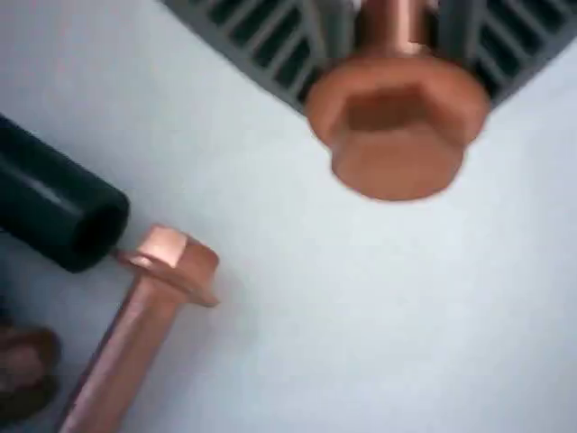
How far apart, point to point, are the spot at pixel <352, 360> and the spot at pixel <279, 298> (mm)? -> Roughly 55 millimetres in a straight line.
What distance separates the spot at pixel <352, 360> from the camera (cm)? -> Around 21.5 centimetres.
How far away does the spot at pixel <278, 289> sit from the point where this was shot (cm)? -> Estimated at 19.5 centimetres.
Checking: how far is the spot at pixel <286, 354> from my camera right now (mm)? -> About 213 millimetres from the camera.
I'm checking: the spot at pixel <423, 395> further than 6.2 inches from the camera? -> Yes
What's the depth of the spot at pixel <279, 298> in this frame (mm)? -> Around 198 millimetres.
